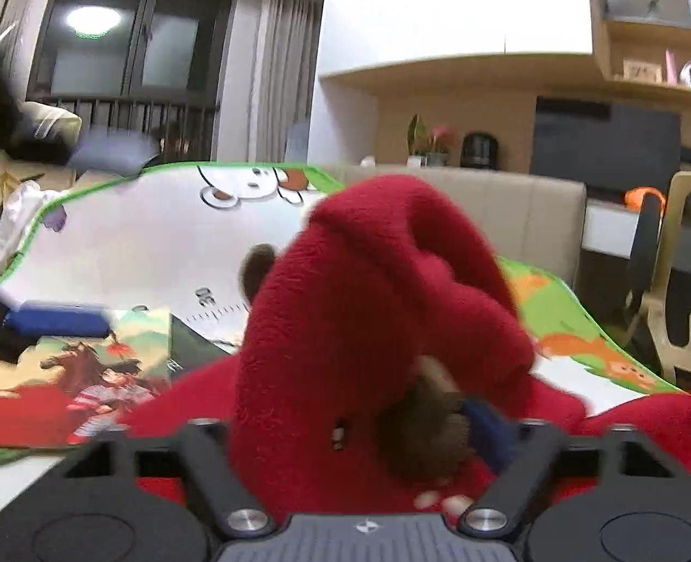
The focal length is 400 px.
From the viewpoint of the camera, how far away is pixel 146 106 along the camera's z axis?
229.3 cm

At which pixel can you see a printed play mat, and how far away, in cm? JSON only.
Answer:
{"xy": [145, 242], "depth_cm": 58.1}

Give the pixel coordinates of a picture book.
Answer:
(63,390)

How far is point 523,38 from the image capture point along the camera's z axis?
1.291 m

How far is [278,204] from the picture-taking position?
73.9cm

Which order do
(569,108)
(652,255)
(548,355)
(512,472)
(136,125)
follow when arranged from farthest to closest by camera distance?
(136,125) → (569,108) → (652,255) → (548,355) → (512,472)

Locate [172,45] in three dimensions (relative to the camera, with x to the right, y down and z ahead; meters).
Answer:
(-1.201, -1.630, 2.271)

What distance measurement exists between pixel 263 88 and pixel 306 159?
3.058 feet

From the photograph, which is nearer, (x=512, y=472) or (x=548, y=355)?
(x=512, y=472)

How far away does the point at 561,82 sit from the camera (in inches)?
59.09

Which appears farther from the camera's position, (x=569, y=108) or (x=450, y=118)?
(x=450, y=118)

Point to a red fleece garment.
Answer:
(362, 291)

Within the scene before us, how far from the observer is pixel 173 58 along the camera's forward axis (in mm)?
2307

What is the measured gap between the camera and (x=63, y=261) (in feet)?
1.716

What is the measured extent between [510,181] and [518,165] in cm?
55.9

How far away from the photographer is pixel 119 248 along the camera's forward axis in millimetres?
562

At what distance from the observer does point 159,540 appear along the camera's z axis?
1.81 inches

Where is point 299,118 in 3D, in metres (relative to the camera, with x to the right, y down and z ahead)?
(-0.354, -1.218, 2.862)

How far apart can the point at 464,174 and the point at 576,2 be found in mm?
883

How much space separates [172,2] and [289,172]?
96.13 inches
